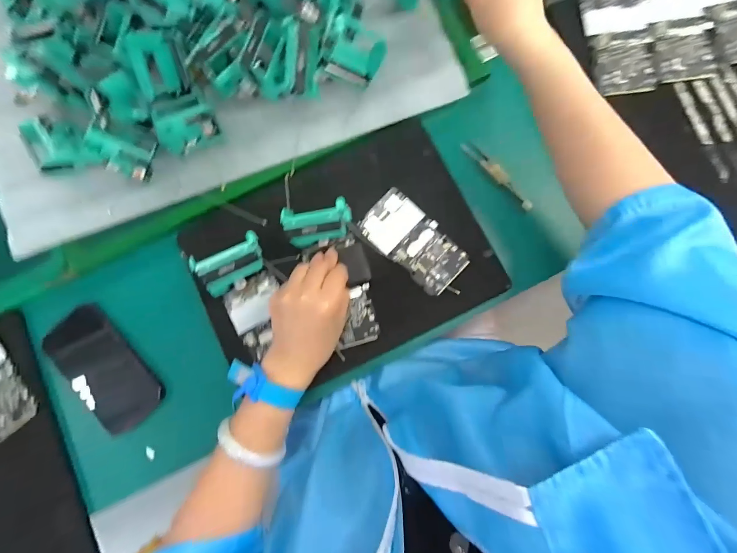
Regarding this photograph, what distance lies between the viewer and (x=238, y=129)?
1.315 ft

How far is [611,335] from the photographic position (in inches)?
9.14

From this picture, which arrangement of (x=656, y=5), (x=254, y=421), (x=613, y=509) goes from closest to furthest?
(x=613, y=509) < (x=254, y=421) < (x=656, y=5)

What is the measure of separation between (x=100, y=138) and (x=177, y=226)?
0.116 m

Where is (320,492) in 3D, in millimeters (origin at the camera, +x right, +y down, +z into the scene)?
(-41, 187, 278)

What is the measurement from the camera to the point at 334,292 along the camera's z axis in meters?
0.321

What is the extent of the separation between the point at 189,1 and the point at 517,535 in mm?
574

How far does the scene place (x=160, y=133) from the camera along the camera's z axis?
1.264ft

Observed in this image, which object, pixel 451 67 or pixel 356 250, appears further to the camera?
pixel 451 67

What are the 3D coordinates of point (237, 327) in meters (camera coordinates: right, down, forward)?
(-0.156, 0.061, 0.381)

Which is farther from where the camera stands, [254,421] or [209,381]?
[209,381]

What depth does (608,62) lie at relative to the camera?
369 mm

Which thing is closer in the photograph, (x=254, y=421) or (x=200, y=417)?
(x=254, y=421)

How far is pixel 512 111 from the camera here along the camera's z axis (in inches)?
16.71

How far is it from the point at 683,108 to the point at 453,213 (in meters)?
0.286

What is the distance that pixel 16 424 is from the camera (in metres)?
0.368

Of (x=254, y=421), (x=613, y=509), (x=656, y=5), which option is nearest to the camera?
(x=613, y=509)

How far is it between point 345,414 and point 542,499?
25.2 cm

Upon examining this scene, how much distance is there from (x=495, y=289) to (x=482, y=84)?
268 millimetres

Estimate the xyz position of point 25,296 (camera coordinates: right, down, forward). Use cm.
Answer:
(-42.2, 2.5, 39.5)

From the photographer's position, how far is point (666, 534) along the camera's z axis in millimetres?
144

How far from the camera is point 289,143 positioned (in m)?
0.423

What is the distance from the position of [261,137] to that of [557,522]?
0.457 meters
